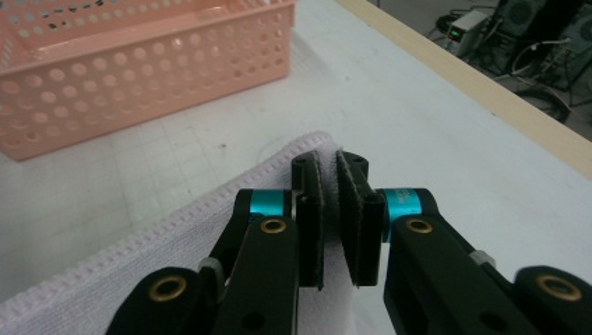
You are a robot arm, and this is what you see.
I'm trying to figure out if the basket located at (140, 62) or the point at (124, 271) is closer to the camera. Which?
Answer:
The point at (124, 271), I think.
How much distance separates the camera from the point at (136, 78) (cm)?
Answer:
The depth is 25.6 centimeters.
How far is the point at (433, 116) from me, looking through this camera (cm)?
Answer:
Its depth is about 29.4 centimeters.
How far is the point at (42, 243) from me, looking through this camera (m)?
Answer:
The point at (42, 243) sits about 0.217 meters away.
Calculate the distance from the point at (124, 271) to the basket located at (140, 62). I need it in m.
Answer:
Somewhere around 0.214 meters.
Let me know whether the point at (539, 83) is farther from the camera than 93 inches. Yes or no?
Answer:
no
